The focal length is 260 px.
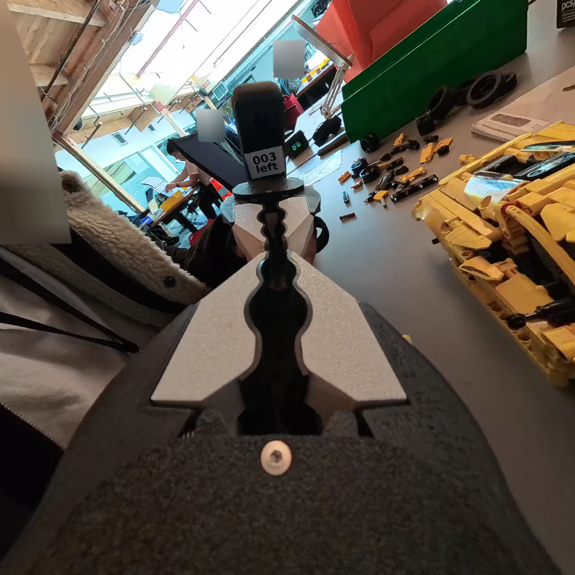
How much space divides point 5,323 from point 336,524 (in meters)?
0.302

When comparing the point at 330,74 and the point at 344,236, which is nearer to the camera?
the point at 344,236

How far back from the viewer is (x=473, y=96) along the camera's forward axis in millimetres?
373

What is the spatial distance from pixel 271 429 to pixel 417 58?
1.889 feet

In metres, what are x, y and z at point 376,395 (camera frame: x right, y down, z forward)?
(0.022, 0.027, 0.066)

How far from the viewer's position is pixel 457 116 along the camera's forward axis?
39.6 cm

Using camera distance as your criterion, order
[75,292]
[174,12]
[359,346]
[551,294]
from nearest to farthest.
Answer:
[359,346] → [551,294] → [75,292] → [174,12]

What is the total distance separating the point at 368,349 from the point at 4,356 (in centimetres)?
27.9

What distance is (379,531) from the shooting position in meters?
0.042

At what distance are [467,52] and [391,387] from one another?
58.8 centimetres

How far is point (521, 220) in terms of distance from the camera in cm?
13.5

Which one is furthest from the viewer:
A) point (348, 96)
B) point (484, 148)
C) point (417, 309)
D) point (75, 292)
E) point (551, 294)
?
point (348, 96)

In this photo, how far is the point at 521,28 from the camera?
15.18 inches

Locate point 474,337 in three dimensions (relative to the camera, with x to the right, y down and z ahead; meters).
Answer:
(0.125, 0.034, 0.176)

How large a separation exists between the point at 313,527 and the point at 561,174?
198mm

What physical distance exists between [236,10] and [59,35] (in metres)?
2.882

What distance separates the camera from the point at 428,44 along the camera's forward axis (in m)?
0.403

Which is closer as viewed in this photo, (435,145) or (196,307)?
(196,307)

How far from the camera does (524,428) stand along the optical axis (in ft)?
0.439

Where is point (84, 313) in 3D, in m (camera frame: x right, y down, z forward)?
(-0.219, 0.028, 0.270)

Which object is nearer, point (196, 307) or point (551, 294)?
point (196, 307)

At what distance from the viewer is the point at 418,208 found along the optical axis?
9.23 inches

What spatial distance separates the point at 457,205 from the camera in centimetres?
19.7
